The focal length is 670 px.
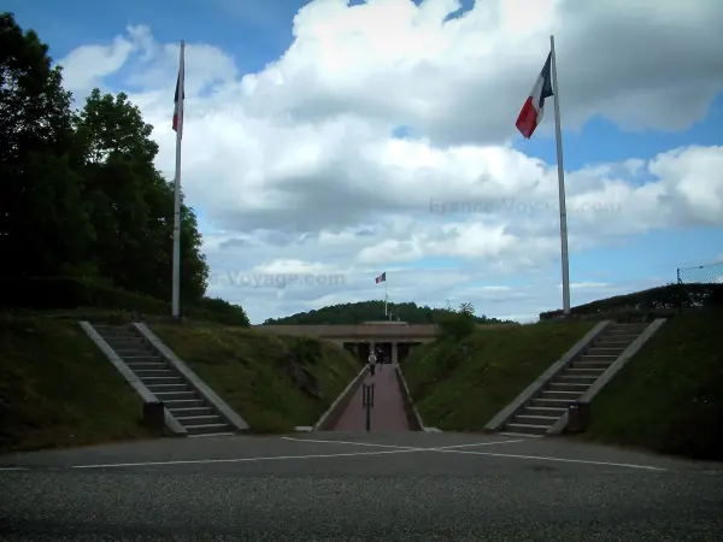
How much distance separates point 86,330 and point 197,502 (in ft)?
43.9

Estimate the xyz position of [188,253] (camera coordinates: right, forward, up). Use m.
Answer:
(-12.48, 48.34, 1.26)

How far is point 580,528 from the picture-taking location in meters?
6.61

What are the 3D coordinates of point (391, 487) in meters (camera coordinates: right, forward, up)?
(0.39, 8.77, -2.83)

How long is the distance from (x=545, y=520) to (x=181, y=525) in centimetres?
368

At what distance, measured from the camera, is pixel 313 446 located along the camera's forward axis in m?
13.6

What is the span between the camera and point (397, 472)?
10.1m

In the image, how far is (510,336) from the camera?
22922 millimetres

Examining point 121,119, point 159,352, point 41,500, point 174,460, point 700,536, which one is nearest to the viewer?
point 700,536

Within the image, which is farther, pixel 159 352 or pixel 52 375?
pixel 159 352

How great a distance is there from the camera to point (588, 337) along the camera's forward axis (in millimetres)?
19891

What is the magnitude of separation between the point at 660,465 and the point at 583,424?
3778 mm

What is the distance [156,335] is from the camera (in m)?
20.8

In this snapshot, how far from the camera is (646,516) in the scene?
711 cm

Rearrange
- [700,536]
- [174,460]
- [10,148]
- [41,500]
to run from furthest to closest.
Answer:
[10,148] > [174,460] > [41,500] > [700,536]

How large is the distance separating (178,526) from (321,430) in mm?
12218

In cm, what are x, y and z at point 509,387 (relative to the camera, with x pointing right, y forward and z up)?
(405, 1838, -319)

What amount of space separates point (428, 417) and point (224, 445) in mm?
7727

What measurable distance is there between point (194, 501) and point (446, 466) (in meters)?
4.50

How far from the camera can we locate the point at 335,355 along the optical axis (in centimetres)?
4253

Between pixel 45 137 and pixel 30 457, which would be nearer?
pixel 30 457

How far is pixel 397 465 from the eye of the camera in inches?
429

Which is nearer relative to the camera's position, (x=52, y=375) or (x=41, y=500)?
(x=41, y=500)
